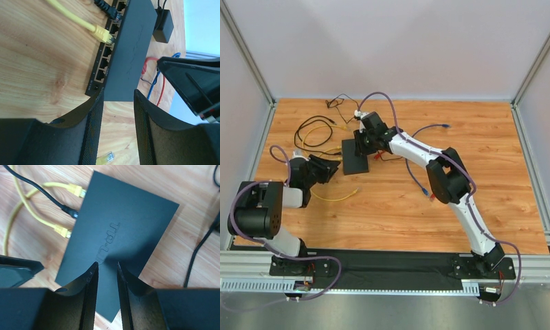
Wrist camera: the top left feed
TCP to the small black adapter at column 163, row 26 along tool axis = 7.2 in
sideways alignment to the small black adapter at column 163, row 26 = 3.4 in to the right
